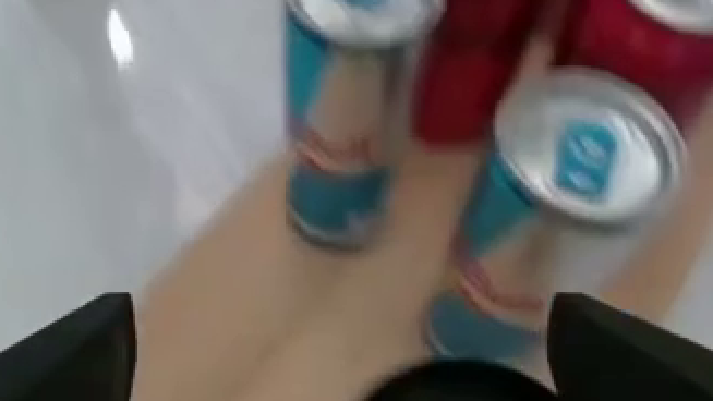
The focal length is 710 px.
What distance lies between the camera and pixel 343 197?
300 millimetres

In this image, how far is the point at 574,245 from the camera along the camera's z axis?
0.215 m

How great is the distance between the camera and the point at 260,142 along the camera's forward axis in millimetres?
422

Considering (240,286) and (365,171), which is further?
(240,286)

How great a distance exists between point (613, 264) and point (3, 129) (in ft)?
1.161

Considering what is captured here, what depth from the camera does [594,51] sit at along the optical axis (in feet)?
0.931

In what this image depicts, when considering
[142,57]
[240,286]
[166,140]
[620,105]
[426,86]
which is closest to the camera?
[620,105]

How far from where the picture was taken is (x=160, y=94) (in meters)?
0.439

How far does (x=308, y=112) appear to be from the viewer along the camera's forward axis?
0.268 meters

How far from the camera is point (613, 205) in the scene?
203 millimetres

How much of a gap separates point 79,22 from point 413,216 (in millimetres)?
281

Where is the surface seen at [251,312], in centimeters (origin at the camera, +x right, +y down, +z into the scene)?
(-4.6, 4.9, 30.8)

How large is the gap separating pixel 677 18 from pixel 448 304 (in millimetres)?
129

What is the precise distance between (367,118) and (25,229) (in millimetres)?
224

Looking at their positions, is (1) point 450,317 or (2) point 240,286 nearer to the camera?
(1) point 450,317

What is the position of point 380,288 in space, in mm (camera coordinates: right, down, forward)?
(10, 39, 320)

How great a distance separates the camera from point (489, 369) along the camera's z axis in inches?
5.72

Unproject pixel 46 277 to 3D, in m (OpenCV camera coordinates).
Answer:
(-0.164, 0.041, 0.363)

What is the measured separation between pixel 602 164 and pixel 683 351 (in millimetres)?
121

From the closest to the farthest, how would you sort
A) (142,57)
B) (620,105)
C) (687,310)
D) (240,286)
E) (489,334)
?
1. (620,105)
2. (489,334)
3. (240,286)
4. (687,310)
5. (142,57)

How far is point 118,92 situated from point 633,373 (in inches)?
15.77

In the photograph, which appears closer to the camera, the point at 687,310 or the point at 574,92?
the point at 574,92

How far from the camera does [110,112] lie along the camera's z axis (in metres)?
0.428
